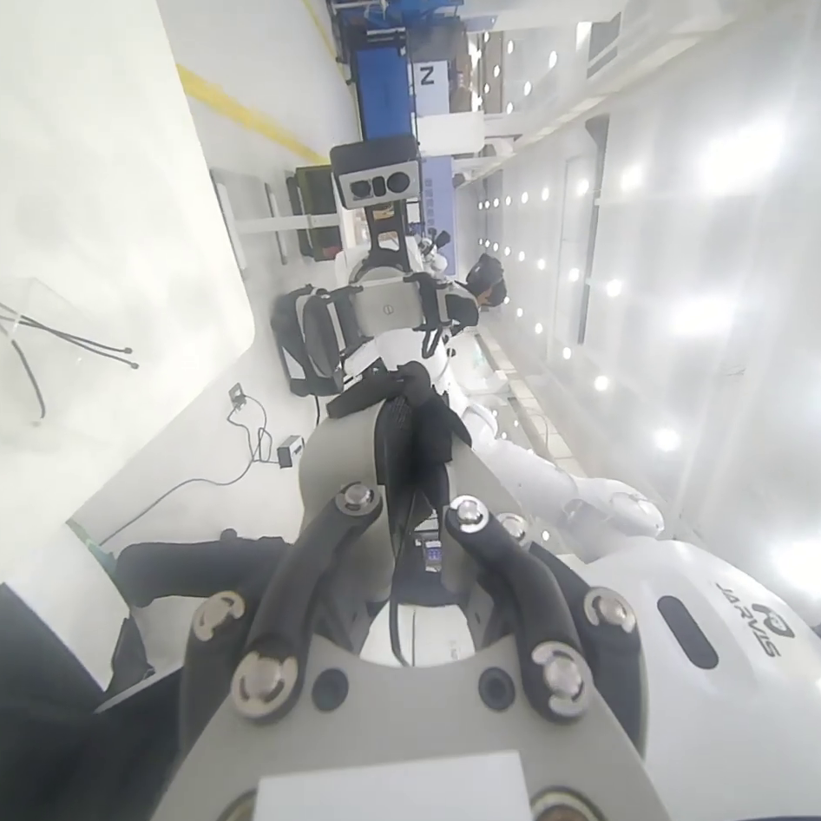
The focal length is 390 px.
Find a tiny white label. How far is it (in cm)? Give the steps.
Pixel: (455, 816)
Opposite edges: (254, 813), (529, 813)
Size in the image = 529 - 254 = 275 px
Real size ≈ 3.4 cm
Depth = focal length × real size / size in the image = 390 × 3.4 / 275 = 4.8 cm
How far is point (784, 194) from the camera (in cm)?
347.5
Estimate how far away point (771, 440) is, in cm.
371.0
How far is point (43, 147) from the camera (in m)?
0.317
